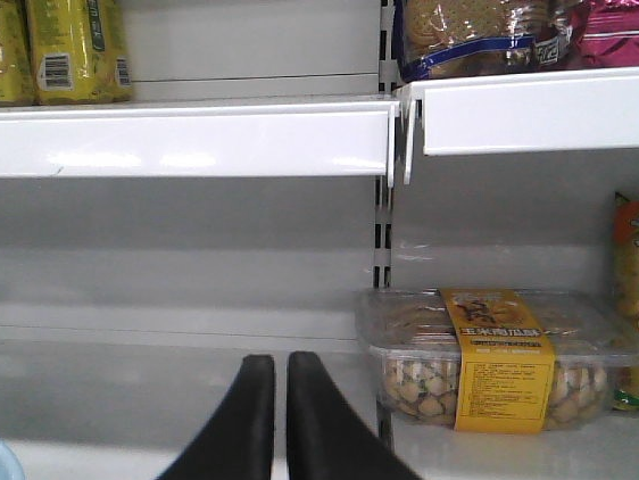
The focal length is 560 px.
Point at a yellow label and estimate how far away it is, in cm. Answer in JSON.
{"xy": [492, 358], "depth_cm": 46.7}
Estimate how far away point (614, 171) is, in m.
0.563
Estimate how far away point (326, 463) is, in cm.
7.7
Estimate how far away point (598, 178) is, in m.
0.568
